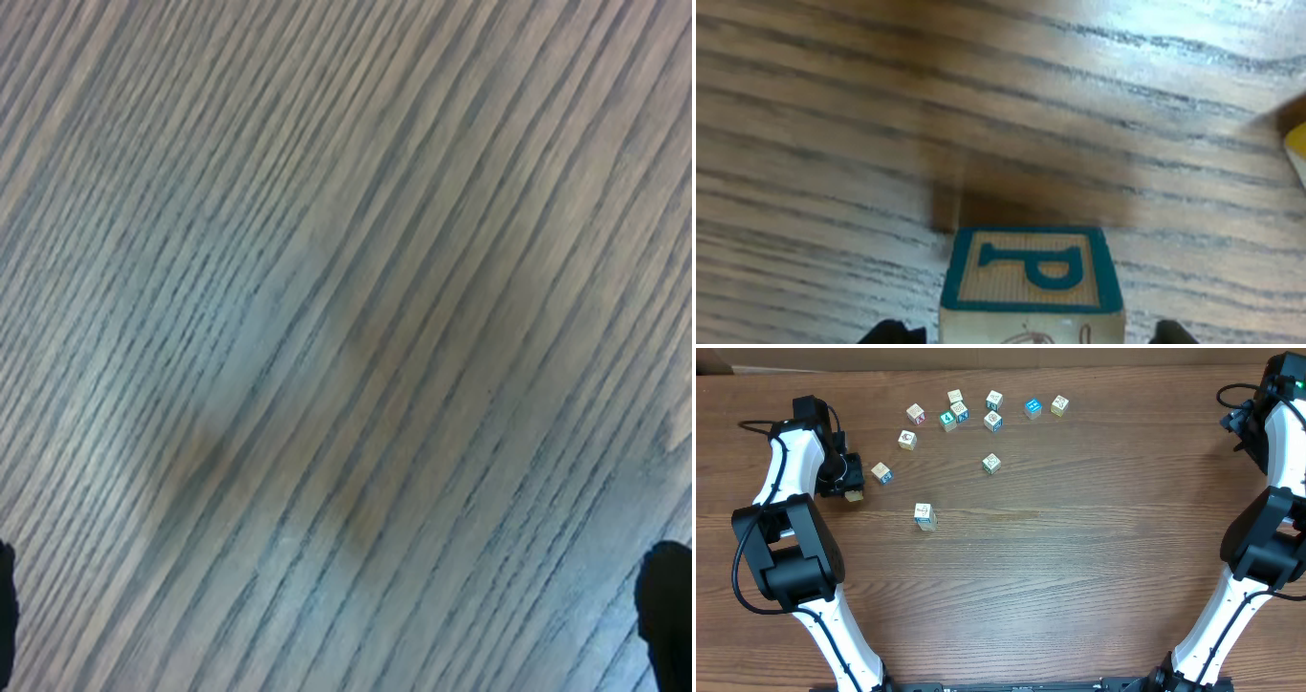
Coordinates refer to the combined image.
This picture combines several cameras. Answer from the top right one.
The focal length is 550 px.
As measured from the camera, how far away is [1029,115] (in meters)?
0.104

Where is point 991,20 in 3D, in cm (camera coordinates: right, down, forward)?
(-0.2, -2.7, 9.8)

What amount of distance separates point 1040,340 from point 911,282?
4.1 centimetres

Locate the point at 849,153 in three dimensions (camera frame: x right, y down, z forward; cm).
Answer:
(-2.9, -0.4, 10.8)

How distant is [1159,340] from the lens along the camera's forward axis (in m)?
0.087

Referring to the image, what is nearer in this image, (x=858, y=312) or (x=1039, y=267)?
(x=1039, y=267)

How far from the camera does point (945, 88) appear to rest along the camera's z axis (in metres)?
0.103

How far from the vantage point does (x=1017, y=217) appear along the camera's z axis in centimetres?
11.2

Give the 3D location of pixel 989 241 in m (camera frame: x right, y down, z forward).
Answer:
(-0.002, 0.013, 0.105)

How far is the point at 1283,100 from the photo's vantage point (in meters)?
0.100

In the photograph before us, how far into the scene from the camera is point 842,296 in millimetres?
120

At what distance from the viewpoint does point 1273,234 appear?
111 mm

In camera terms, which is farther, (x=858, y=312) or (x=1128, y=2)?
(x=858, y=312)

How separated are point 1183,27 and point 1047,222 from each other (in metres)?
0.045

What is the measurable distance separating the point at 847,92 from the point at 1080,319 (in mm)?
59

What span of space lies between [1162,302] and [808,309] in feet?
0.252

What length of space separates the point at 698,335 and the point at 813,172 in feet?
0.166

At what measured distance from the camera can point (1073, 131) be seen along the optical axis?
0.104m

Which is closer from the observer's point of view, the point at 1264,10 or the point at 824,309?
the point at 1264,10

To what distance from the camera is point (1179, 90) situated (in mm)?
101

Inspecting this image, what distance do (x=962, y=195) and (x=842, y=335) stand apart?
0.044 metres
